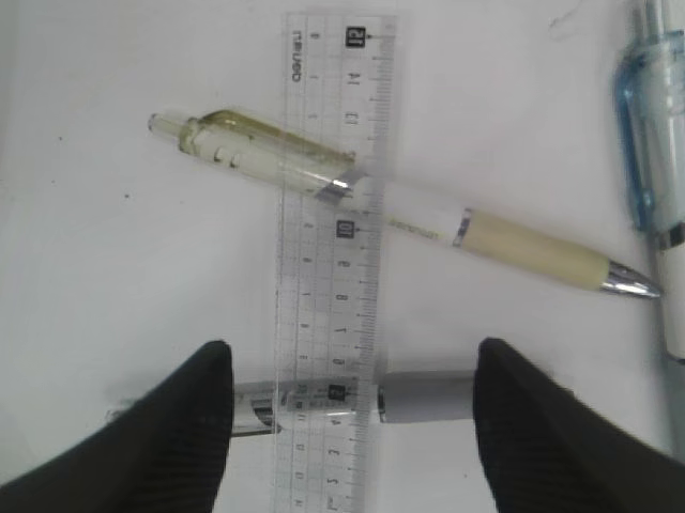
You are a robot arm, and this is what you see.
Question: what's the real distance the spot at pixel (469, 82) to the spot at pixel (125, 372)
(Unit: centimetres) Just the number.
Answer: 14.6

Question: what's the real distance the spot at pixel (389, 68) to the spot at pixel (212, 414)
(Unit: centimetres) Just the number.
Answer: 9.9

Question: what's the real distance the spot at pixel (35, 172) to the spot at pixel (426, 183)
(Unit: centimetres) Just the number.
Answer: 12.6

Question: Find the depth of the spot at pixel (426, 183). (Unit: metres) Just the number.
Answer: 0.150

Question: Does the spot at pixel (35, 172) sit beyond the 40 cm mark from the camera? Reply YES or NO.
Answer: NO

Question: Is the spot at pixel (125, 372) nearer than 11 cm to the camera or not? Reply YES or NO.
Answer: NO

